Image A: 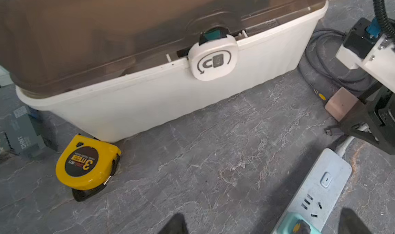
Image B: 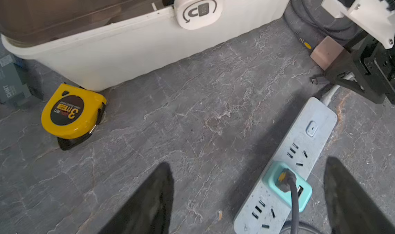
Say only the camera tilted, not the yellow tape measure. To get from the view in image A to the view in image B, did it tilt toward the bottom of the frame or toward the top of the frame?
toward the bottom of the frame

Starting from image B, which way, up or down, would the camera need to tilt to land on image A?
up

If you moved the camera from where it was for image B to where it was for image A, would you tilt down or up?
up

